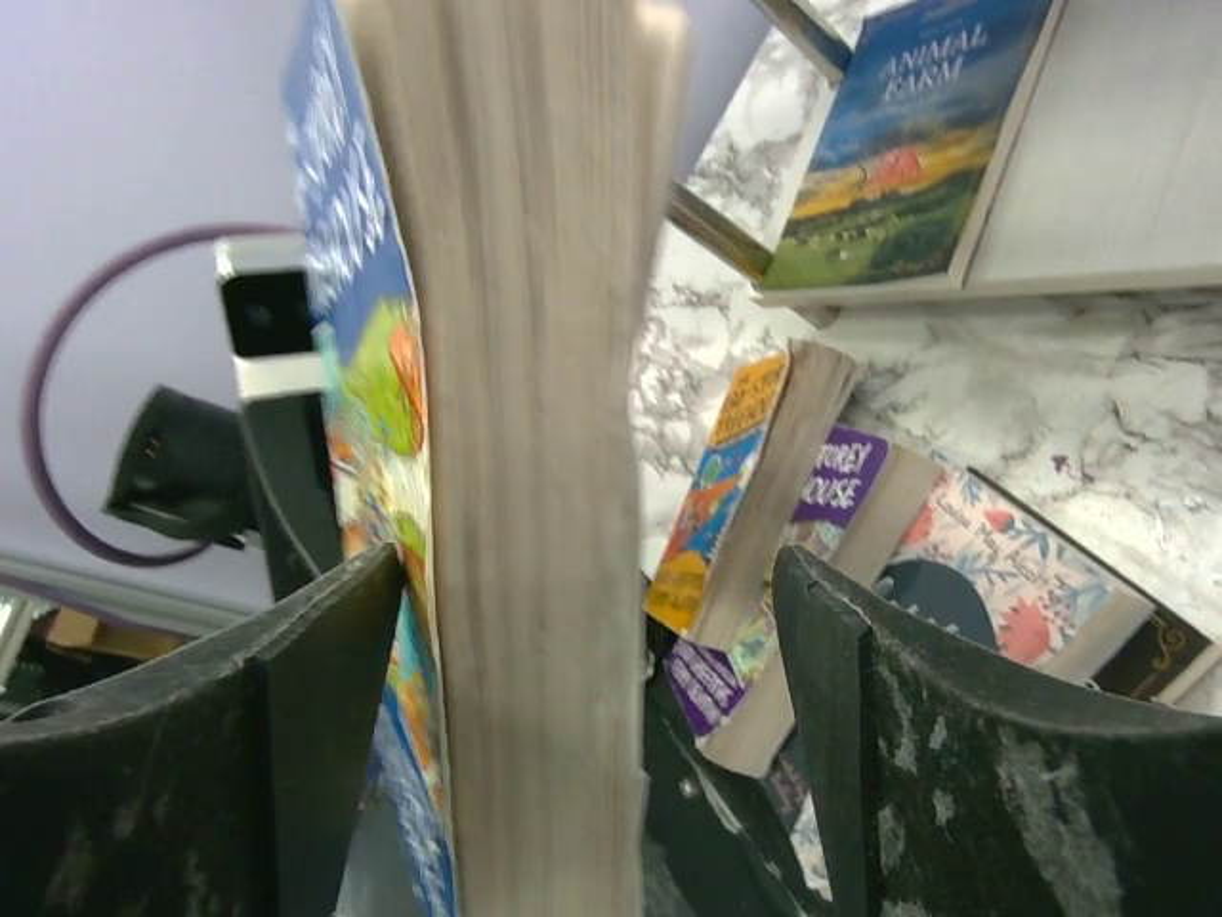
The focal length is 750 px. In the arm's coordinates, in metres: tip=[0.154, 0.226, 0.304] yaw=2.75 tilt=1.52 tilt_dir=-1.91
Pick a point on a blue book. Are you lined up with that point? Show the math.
Blue book: at (358, 402)
Spot straight below the gripper: (587, 562)
Gap right in the picture ≈ -0.035 m
Gap up in the picture ≈ 0.042 m
Picture right, in the arm's axes = (cos(yaw), sin(yaw)) = (cos(2.75), sin(2.75)) = (-0.924, 0.382)
Picture up, in the arm's axes = (-sin(yaw), cos(yaw)) = (-0.382, -0.924)
Move = gap right × picture right + gap up × picture up = -0.035 × (-0.924, 0.382) + 0.042 × (-0.382, -0.924) = (0.016, -0.052) m
Target = tip + move = (0.154, 0.226) + (0.016, -0.052) = (0.170, 0.174) m
Distance to move = √(0.016² + (-0.052)²) = 0.054 m
Lined up (within 0.02 m)? 0.054 ≥ 0.02, so no
